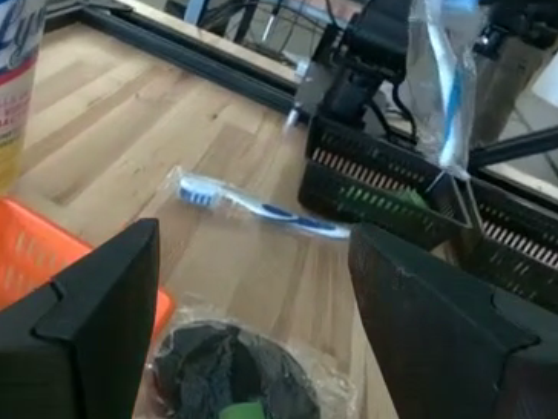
Moving right, would the blue toothbrush at (203, 191) be retreating from the gripper? Return a boolean.
False
Would a 60 cm advance along the gripper axis leave the fingertips short of the level of the blue toothbrush at (203, 191)? Return a boolean.
False
